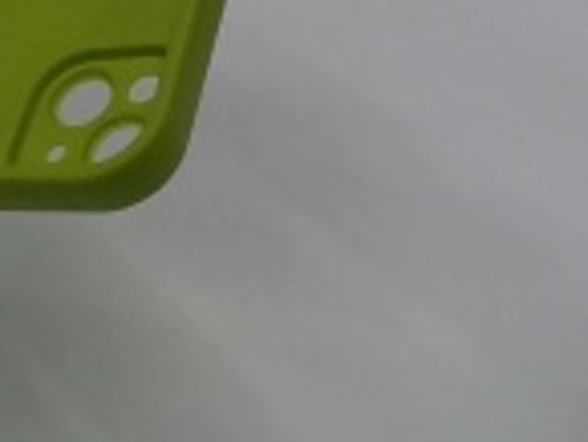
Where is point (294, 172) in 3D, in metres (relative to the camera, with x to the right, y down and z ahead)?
(-0.001, -0.018, 0.318)

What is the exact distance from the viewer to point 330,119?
33.8 centimetres

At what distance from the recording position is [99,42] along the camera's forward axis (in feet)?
0.61

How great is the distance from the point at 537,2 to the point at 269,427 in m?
0.23

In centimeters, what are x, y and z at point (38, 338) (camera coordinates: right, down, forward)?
(-8.0, 3.7, 27.2)

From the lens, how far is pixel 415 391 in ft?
0.84

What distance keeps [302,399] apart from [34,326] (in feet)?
0.29

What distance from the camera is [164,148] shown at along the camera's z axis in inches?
6.27

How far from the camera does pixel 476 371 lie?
0.859 feet

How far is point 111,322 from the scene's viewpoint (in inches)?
10.84

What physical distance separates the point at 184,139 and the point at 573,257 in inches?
6.52

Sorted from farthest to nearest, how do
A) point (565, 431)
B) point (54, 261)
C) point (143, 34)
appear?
point (54, 261)
point (565, 431)
point (143, 34)

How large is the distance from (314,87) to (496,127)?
7.1 cm

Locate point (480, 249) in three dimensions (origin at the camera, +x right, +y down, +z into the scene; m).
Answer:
(0.058, 0.008, 0.292)

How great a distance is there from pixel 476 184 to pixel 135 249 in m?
0.12

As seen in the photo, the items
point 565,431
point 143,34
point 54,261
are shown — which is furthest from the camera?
point 54,261

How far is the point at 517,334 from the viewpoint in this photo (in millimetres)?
270

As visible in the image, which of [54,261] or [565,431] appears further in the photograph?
[54,261]

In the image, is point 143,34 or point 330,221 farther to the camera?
point 330,221

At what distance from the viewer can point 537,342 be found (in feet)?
0.88

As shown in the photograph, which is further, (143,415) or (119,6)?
(143,415)

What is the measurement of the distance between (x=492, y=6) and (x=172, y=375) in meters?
0.22

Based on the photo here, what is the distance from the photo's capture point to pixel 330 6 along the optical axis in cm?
38.8
